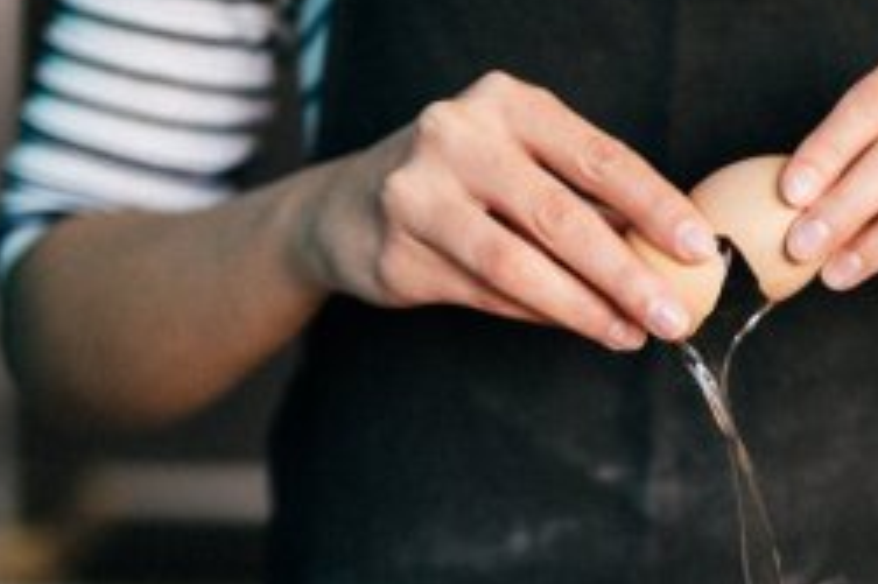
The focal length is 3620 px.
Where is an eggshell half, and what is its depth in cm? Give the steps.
Pixel: (757, 222)
Endpoints: (725, 169), (795, 292)
Apparent span = sqrt((795 - 725)^2 + (292 - 169)^2) = 142 px
Actual span ≈ 4.6 cm
Depth = focal length * actual span / apparent span = 3620 * 4.6 / 142 = 117.3 cm
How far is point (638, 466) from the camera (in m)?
1.414
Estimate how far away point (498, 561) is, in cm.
141.8
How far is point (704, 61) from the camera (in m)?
1.423
